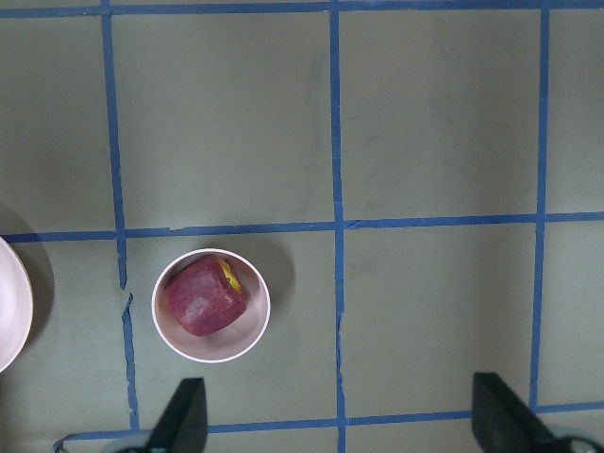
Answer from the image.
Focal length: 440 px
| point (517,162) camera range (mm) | 498 |
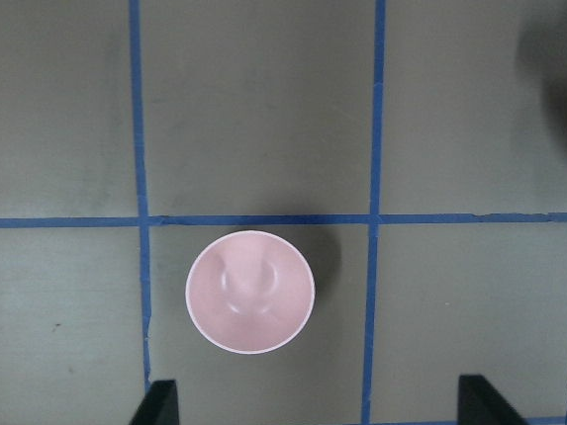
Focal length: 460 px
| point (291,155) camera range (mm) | 462 |
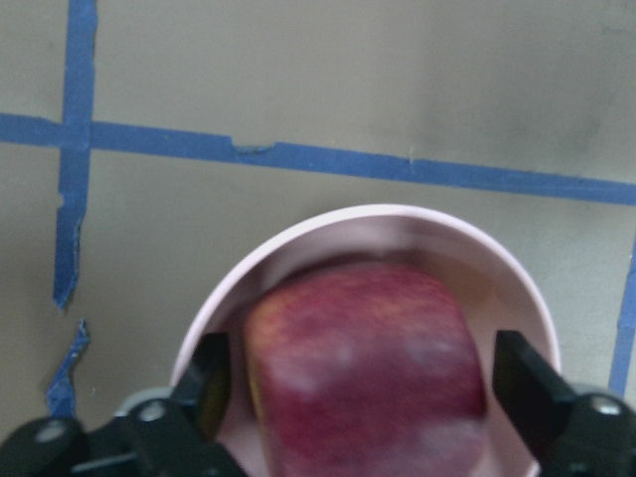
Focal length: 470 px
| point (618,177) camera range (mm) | 206 |
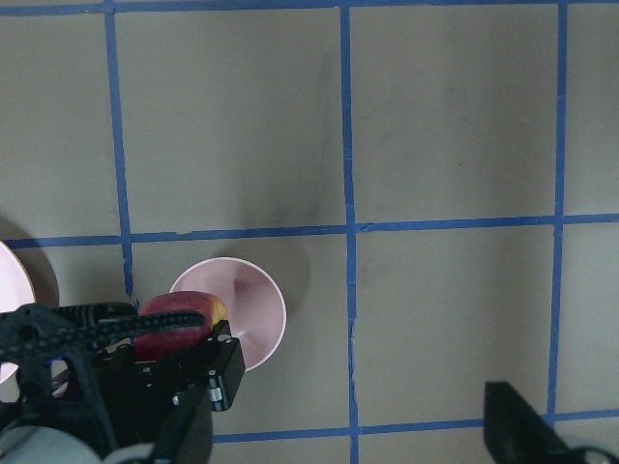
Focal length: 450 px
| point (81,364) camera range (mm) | 241 |
